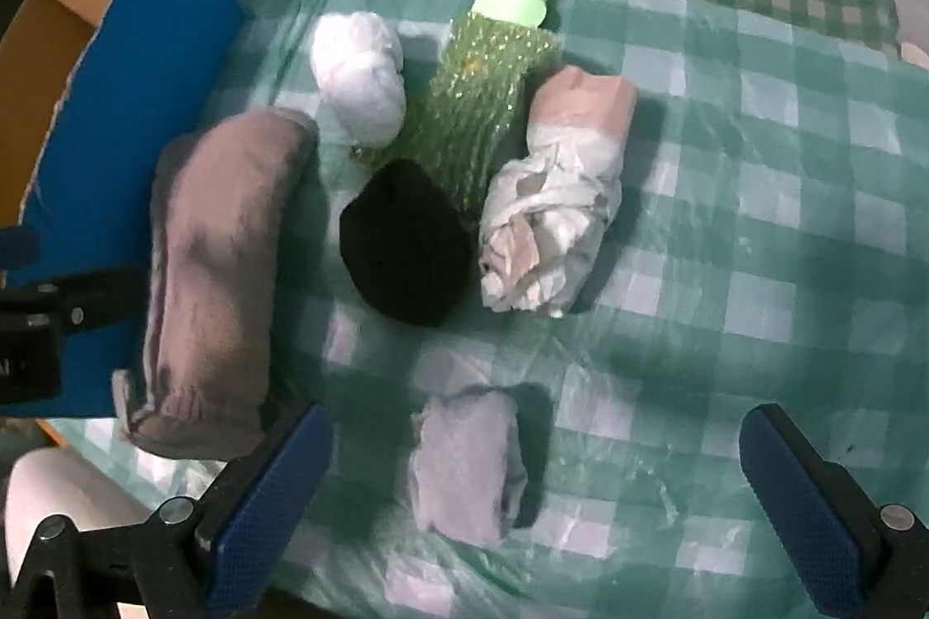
Input: If you swept your gaze across the photo from one side edge to the other, which edge, left or right, should you start from to reach the folded grey-brown garment at (x=217, y=277) as early as possible?
Output: left
Input: For the quickest grab of the open blue cardboard box at (x=135, y=6), should the gripper parked at the right or left edge of the picture be used?
Output: left
